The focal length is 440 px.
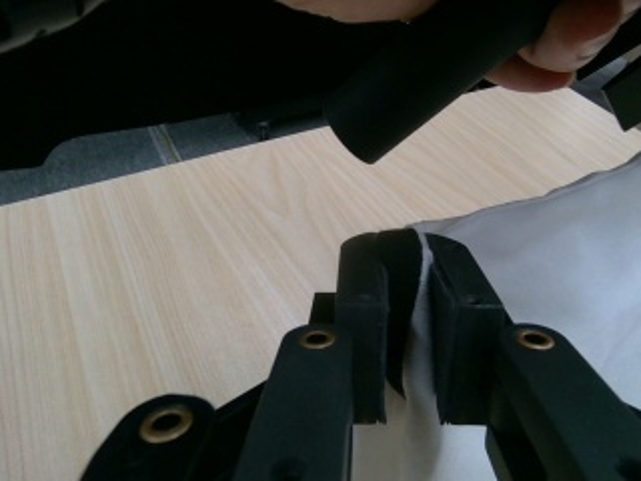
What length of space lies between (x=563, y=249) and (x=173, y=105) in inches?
47.58

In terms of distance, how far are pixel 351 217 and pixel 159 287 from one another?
127 millimetres

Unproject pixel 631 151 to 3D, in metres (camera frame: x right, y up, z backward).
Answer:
(0.284, 0.082, -0.372)

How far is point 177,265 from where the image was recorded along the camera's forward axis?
0.26 meters

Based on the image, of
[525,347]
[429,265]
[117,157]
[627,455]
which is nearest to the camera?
[627,455]

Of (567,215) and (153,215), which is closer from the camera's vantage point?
(567,215)

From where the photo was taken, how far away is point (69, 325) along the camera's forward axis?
0.773ft

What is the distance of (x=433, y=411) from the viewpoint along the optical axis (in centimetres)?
8.2

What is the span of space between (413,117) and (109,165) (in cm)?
119.8

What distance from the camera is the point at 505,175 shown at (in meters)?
0.34

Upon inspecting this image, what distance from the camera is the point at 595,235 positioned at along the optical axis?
10.5 cm

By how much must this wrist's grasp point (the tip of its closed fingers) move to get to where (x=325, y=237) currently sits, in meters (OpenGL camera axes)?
(-0.015, 0.011, -0.172)

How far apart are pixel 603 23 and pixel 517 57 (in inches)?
0.99

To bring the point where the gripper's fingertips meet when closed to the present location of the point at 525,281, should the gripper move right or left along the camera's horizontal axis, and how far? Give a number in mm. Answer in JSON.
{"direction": "right", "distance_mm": 28}

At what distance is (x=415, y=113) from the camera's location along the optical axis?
0.12 m

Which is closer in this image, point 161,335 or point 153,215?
point 161,335

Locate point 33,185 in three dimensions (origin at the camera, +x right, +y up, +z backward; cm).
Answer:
(-68.7, 13.2, -110.0)

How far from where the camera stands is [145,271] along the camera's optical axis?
260 millimetres

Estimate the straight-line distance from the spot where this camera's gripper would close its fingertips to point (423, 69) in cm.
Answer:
5.5

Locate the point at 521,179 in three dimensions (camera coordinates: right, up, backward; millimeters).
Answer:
(161, 49, -335)

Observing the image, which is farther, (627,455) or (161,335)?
(161,335)

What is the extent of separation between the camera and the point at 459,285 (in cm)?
7.9

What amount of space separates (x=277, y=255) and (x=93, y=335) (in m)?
0.11

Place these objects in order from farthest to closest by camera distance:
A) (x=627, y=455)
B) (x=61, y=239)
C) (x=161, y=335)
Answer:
(x=61, y=239) > (x=161, y=335) > (x=627, y=455)

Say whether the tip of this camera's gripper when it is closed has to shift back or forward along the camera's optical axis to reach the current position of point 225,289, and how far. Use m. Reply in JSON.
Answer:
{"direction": "forward", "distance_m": 0.142}

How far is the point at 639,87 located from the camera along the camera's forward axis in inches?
4.58

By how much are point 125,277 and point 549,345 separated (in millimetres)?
240
